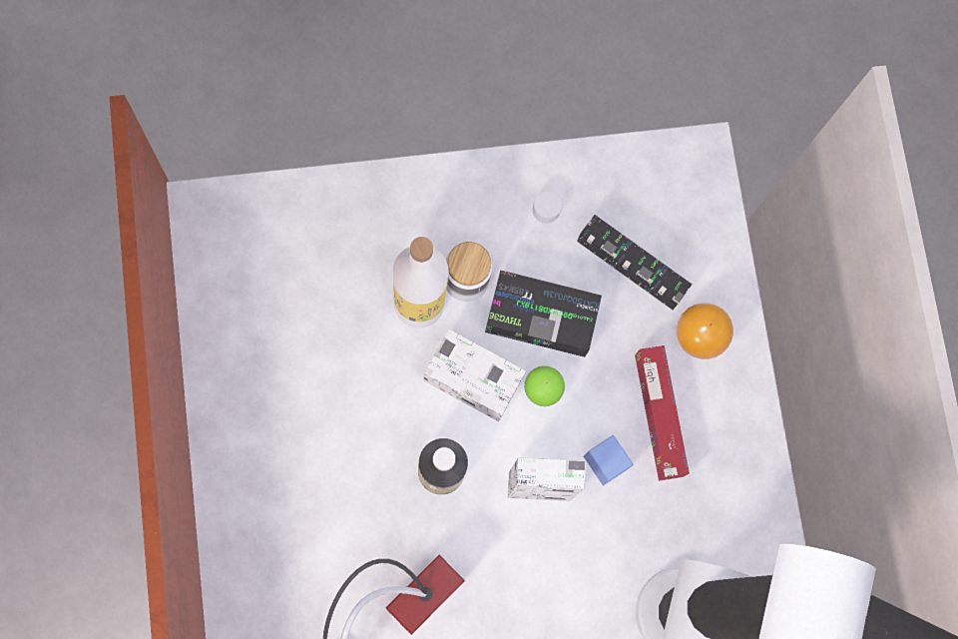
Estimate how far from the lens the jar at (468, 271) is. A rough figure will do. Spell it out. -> one hundred ninety-eight centimetres
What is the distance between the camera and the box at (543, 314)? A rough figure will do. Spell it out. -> two hundred two centimetres
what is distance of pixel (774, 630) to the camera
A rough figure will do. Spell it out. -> one hundred thirty-eight centimetres
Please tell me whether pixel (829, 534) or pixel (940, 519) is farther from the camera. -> pixel (829, 534)
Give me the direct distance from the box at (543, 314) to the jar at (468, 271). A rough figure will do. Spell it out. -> thirteen centimetres
